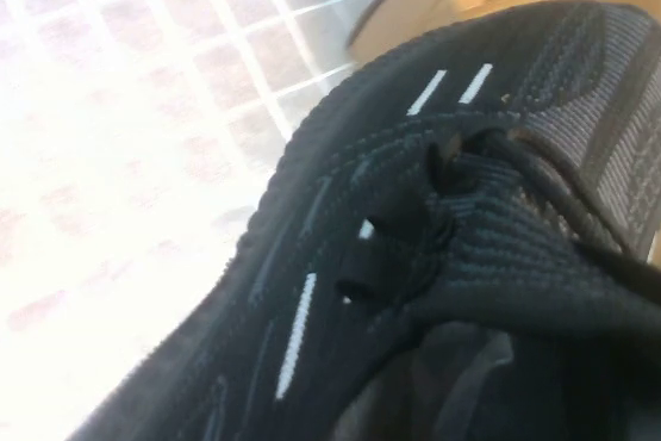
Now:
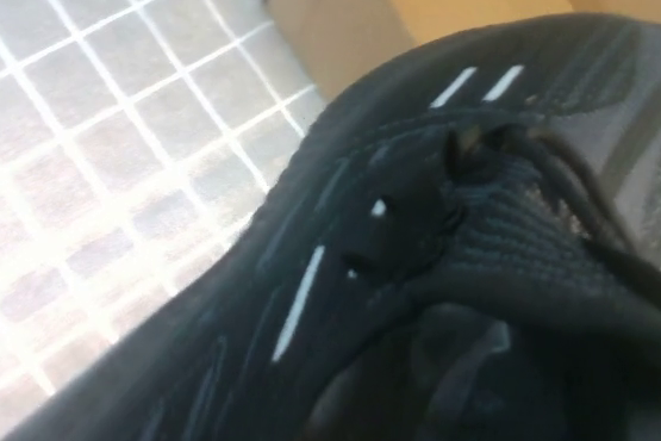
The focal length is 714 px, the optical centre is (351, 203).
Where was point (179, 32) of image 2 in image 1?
[269, 63]
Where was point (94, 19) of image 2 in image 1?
[195, 41]
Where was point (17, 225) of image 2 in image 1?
[101, 216]
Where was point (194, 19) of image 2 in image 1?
[284, 53]
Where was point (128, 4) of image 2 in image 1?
[226, 31]
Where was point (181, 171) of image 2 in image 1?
[254, 187]
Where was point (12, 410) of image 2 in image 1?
[71, 387]
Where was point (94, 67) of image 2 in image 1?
[190, 83]
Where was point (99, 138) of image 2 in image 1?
[185, 147]
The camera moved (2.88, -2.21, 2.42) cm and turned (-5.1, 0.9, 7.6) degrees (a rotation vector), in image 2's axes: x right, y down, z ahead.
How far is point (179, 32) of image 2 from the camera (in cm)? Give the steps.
Match in image 1: (269, 63)
Lens distortion: small
With the camera's turn undone = (269, 63) rotated by (5.1, -0.9, -7.6) degrees = (233, 9)
Shift in x = 233 - 179 = 54 px
Pixels from centre = 233 - 351 = -118 px
Depth = (focal length × move right - pixels from centre × move ahead) / shift = (714 × 2.88 - (-118) × 2.42) / 54 = (2056.32 - (-285.56)) / 54 = 2341.88 / 54 = 43.4 cm
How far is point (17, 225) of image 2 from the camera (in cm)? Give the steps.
Match in image 1: (101, 216)
Lens distortion: small
With the camera's turn undone = (101, 216) rotated by (5.1, -0.9, -7.6) degrees = (88, 186)
Shift in x = 88 - 17 = 71 px
Pixels from centre = 88 - 351 = -263 px
Depth = (focal length × move right - pixels from centre × move ahead) / shift = (714 × 2.88 - (-263) × 2.42) / 71 = (2056.32 - (-636.46)) / 71 = 2692.78 / 71 = 37.9 cm
